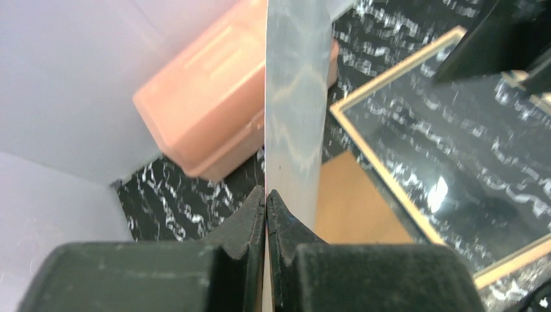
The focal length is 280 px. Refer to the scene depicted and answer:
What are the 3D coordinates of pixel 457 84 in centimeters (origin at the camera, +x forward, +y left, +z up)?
(59.4, -40.0, 15.8)

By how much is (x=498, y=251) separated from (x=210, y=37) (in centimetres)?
67.0

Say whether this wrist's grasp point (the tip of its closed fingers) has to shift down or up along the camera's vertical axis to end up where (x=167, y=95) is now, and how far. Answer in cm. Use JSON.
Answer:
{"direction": "up", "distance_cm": 14.6}

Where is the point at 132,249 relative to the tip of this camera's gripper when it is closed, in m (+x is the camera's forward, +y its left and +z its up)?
(-0.116, 0.014, 0.007)

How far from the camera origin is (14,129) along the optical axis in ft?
1.853

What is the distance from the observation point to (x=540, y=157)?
49.8 cm

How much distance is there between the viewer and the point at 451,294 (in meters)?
0.030

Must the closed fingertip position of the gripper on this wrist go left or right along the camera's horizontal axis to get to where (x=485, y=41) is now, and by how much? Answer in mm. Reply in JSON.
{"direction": "right", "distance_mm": 206}

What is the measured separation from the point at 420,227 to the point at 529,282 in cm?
16.9

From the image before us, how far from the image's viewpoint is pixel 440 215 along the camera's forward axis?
1.687 ft

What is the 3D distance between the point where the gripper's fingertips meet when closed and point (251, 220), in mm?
52

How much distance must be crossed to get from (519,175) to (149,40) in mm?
763

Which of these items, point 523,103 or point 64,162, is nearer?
point 523,103

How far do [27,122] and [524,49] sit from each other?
0.800 meters

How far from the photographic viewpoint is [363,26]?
72.9cm

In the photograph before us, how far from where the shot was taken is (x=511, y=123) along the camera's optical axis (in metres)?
0.532

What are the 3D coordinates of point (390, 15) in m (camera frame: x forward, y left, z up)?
(0.716, -0.308, 0.368)

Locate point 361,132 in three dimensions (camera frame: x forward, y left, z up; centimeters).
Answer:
(62.5, -20.3, 5.9)

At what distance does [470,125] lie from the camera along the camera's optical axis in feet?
1.823

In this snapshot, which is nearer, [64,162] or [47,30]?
[47,30]

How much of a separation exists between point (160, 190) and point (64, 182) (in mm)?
219

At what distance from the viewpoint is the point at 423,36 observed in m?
0.664

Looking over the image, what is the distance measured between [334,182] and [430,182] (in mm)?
184

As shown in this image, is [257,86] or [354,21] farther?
[354,21]

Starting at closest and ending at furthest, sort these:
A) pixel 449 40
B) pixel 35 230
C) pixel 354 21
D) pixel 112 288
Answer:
pixel 112 288 < pixel 35 230 < pixel 449 40 < pixel 354 21

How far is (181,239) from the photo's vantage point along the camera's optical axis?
2.196 ft

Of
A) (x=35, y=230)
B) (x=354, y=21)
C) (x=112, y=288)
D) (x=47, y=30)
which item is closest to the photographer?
(x=112, y=288)
